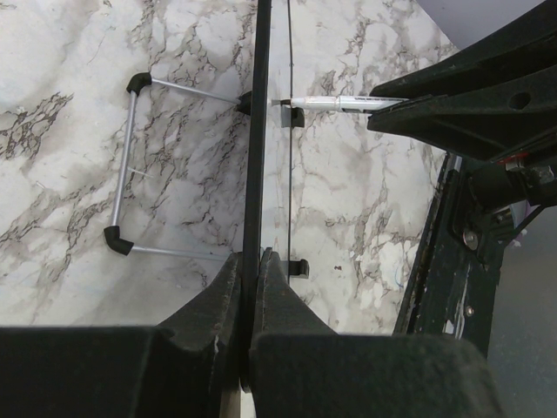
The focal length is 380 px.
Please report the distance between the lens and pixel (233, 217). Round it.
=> 13 in
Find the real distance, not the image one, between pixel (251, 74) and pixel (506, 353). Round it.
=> 19 in
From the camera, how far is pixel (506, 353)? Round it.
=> 19 in
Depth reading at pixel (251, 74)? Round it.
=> 16 in
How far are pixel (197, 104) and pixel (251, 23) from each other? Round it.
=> 5 in
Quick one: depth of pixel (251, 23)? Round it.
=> 17 in
